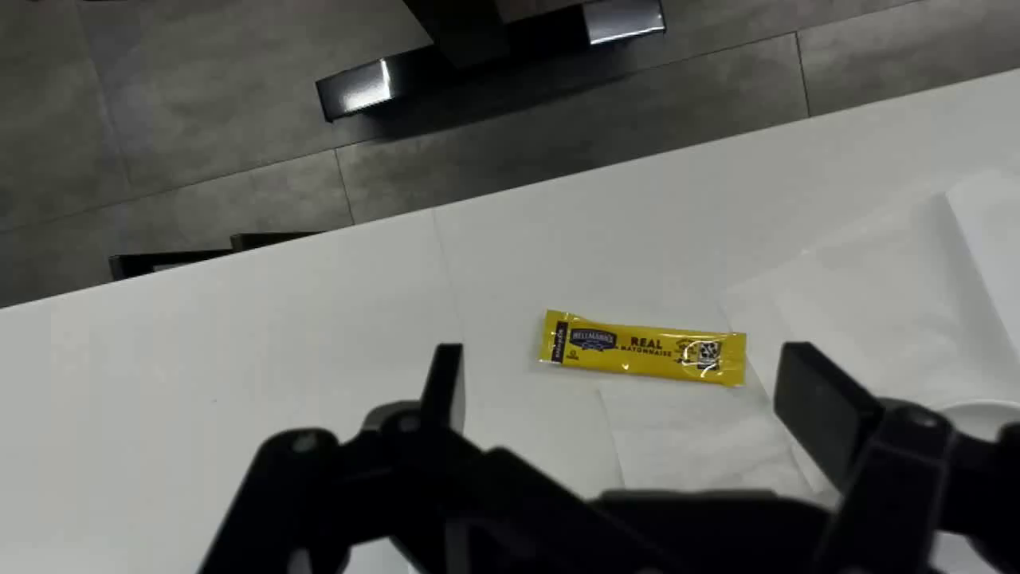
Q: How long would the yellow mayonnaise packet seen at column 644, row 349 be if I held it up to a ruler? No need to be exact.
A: 11 cm
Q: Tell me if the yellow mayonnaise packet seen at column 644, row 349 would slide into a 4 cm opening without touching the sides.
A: Yes
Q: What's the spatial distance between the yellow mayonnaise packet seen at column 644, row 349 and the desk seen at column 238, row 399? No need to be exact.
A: 24 cm
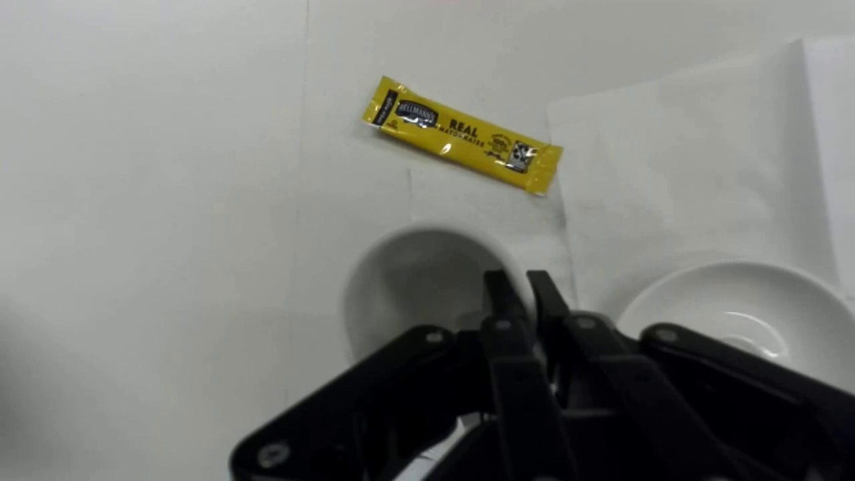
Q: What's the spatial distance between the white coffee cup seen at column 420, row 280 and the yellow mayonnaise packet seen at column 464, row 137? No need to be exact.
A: 10 cm
